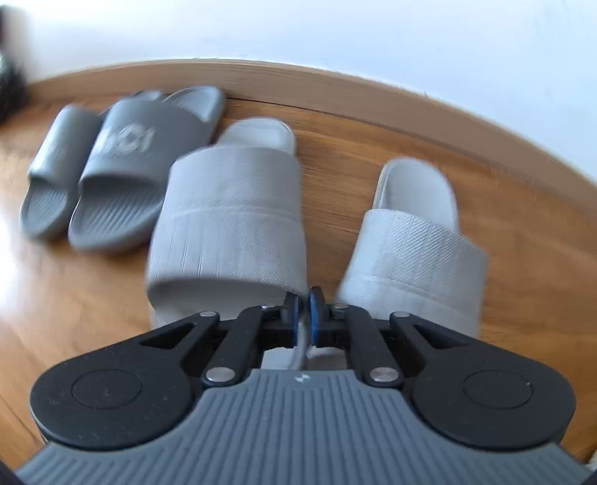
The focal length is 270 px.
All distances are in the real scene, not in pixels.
> Based on this photo, what's the distance between pixel x=396, y=319 and pixel x=109, y=88?
About 53.9 centimeters
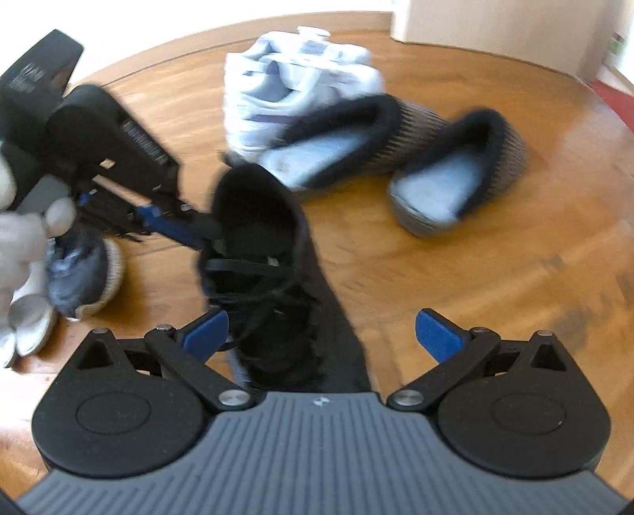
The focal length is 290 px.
> Based on this photo, what's the distance between pixel x=373, y=275 and pixel x=409, y=430?
About 24.1 centimeters
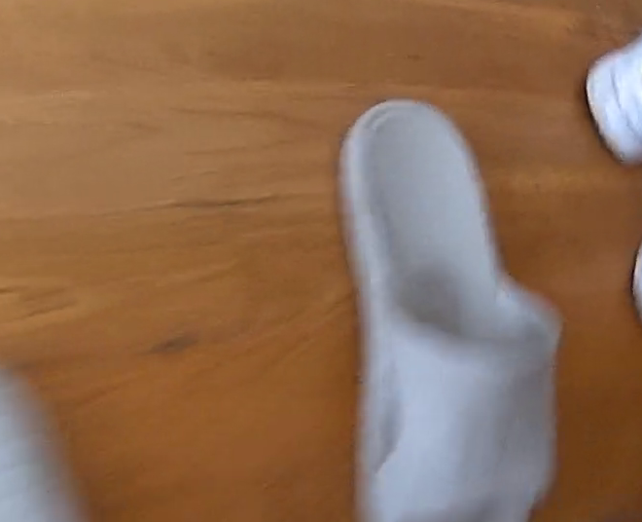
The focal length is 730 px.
> Based on this photo, what's the distance between pixel x=283, y=61 and pixel x=296, y=231?
About 10.1 centimeters
